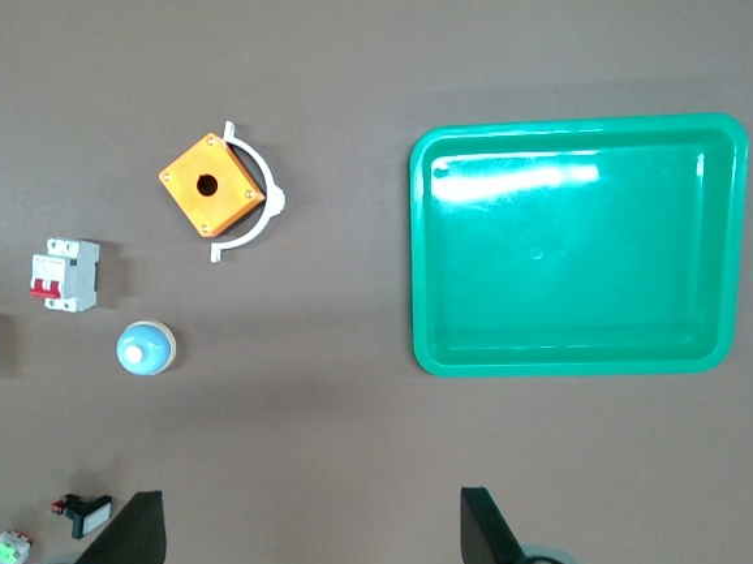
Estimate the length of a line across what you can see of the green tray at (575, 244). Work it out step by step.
Physical size ~ 26.2 cm
Edges: (577, 120), (582, 372)
Apparent size = sqrt((582 - 577)**2 + (372 - 120)**2) = 252 px
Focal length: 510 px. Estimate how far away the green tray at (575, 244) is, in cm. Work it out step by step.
Distance = focal length * physical size / apparent size = 510 * 26.2 / 252 = 53.0 cm
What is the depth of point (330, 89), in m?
0.539
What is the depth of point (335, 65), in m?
0.535
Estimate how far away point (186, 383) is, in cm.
60.6
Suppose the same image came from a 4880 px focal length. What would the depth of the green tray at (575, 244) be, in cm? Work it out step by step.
Distance = focal length * physical size / apparent size = 4880 * 26.2 / 252 = 507.4 cm
